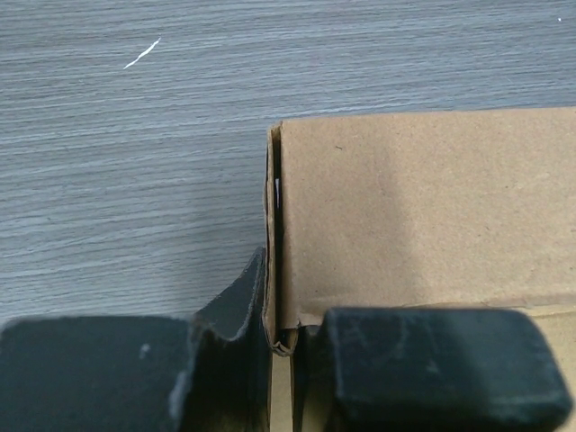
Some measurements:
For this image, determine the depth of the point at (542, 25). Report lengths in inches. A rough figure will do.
Depth: 8in.
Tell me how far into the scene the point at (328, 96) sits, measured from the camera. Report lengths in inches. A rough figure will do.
About 7in from the camera.
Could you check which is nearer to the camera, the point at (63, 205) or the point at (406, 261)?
The point at (406, 261) sits closer.
